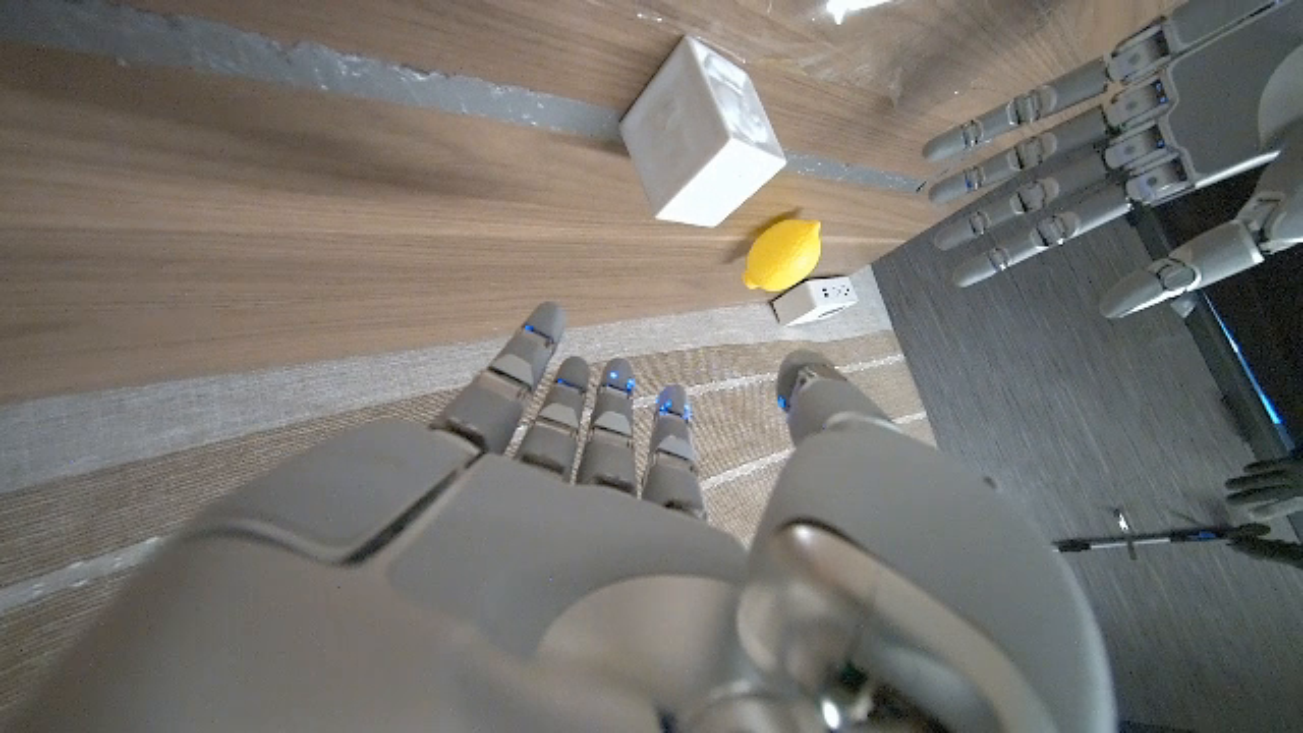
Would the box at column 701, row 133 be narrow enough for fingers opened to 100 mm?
yes
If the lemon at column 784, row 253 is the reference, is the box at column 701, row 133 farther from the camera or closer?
closer
